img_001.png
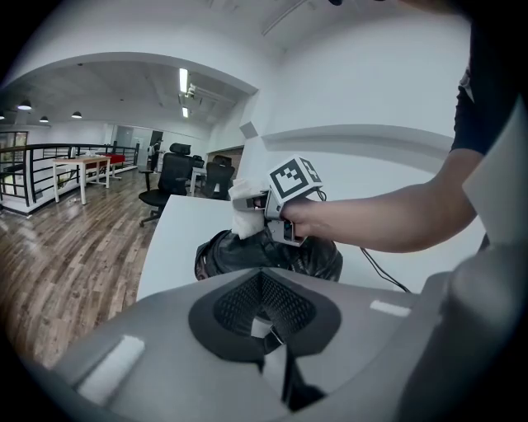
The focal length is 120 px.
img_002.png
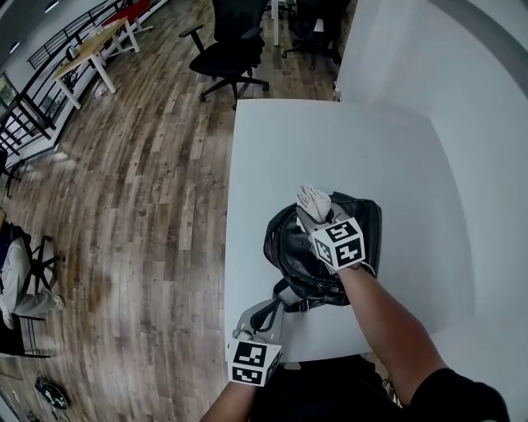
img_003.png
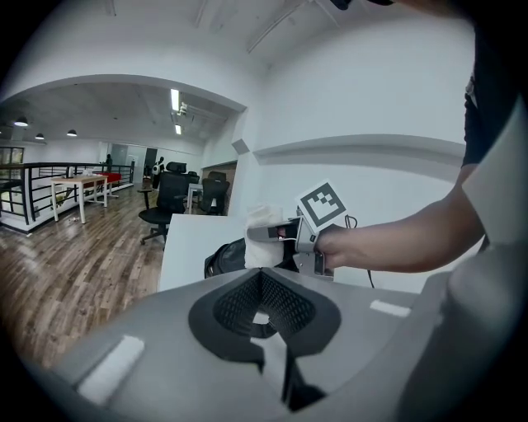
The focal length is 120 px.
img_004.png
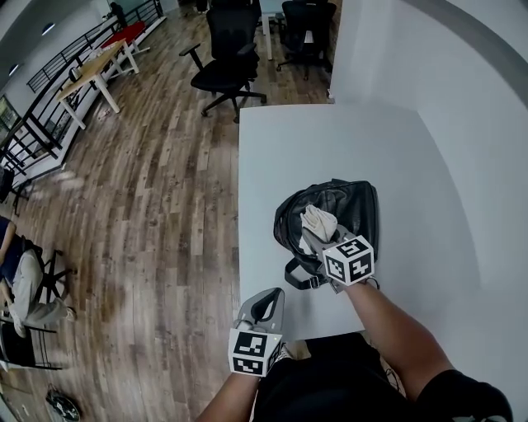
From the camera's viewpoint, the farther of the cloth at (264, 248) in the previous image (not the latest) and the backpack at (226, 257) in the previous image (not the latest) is the backpack.
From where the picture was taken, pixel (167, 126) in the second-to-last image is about 432.8 centimeters away.
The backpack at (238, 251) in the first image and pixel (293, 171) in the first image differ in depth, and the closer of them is pixel (293, 171) in the first image.
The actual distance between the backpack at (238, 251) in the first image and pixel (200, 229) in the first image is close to 19.9 centimeters.
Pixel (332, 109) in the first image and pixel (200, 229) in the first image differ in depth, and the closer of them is pixel (200, 229) in the first image.
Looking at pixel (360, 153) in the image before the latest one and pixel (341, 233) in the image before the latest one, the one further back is pixel (360, 153) in the image before the latest one.
